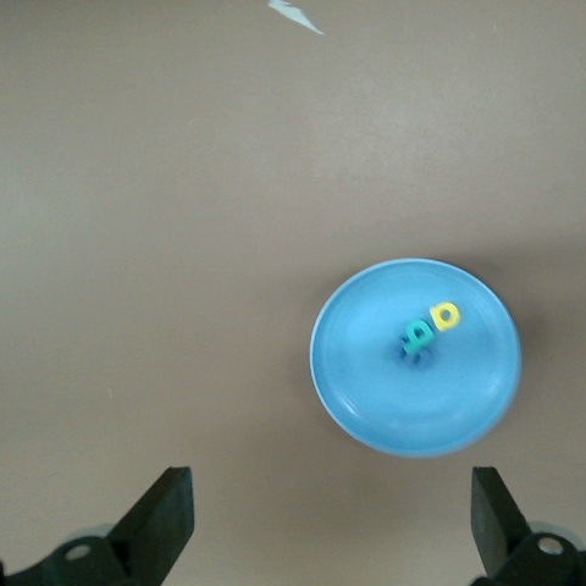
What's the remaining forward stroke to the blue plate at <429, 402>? 12.0 in
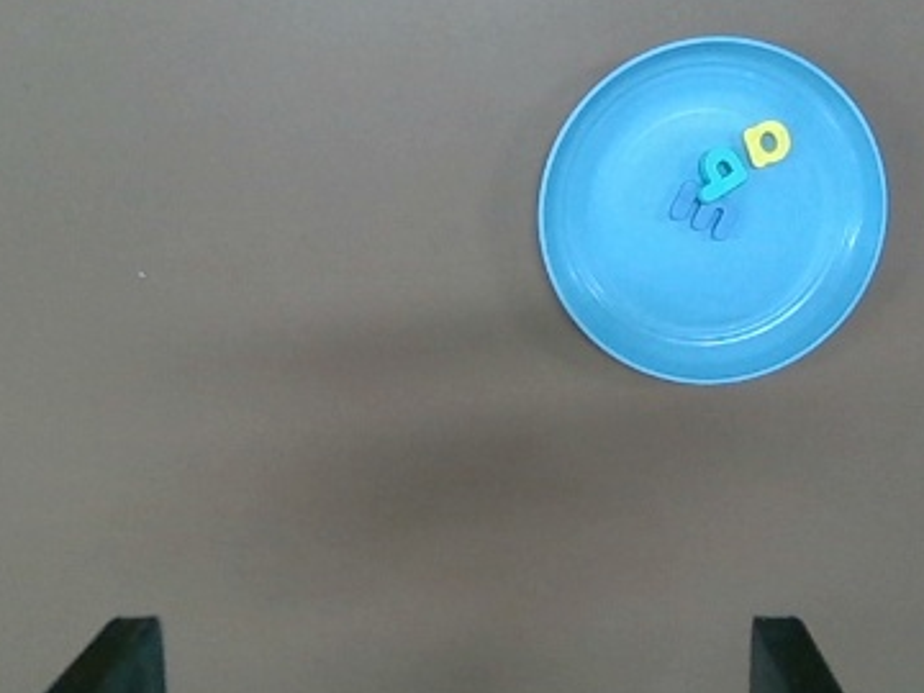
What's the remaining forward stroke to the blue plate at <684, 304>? 16.7 in
